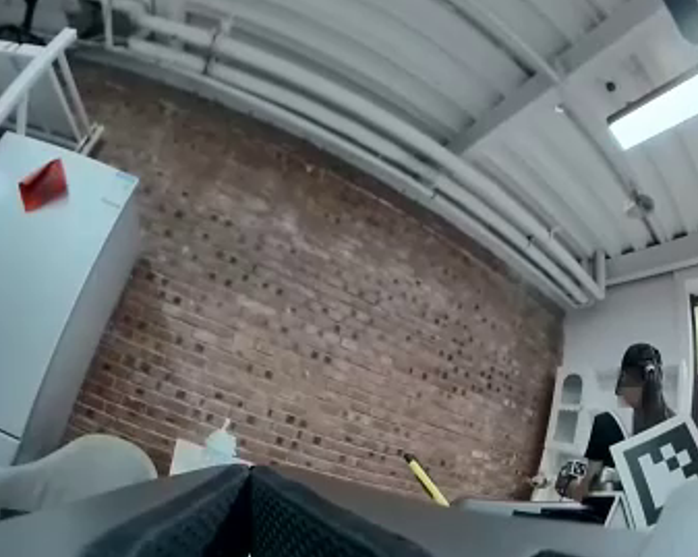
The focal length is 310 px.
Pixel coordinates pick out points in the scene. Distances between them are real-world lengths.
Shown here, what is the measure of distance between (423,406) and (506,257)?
1.363 m

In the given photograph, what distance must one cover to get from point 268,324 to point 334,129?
1.143 m

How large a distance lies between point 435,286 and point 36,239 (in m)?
2.072

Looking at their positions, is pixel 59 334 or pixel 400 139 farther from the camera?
pixel 400 139

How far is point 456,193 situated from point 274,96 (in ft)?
3.977

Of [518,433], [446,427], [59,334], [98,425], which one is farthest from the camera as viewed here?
[518,433]

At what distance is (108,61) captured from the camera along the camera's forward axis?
1.367m

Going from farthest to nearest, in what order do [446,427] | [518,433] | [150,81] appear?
[518,433], [446,427], [150,81]

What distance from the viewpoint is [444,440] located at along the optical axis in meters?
1.888

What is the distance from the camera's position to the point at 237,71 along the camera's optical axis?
1451 mm

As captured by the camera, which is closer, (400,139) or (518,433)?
(400,139)

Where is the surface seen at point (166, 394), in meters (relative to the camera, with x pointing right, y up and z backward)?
(-0.783, -0.516, -1.162)

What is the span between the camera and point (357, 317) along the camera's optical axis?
175.2 centimetres

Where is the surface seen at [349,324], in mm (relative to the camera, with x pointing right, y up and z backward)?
(5, -244, -1717)

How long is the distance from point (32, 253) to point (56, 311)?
189 millimetres

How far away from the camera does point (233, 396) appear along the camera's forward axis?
4.312 ft

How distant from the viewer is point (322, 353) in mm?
1598

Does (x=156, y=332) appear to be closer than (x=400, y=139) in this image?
Yes

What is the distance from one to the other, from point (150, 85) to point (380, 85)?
53.91 inches

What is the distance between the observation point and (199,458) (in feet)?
2.920

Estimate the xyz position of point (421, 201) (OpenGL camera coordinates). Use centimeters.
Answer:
(49.8, 51.6, -220.9)

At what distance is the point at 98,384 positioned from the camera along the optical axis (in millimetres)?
1013

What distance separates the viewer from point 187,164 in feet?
4.835
